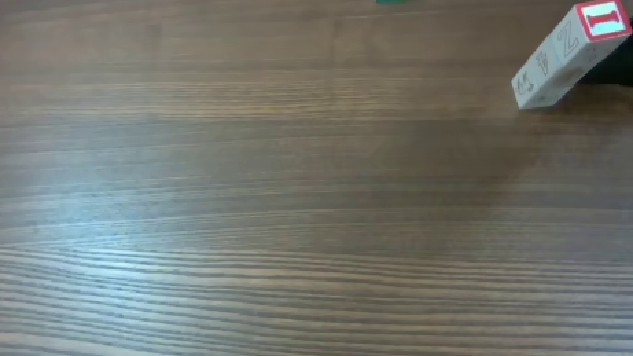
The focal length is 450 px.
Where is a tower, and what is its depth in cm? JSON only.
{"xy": [570, 55], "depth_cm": 30.6}
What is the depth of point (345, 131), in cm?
38.6
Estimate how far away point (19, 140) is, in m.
0.409
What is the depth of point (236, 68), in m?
0.408
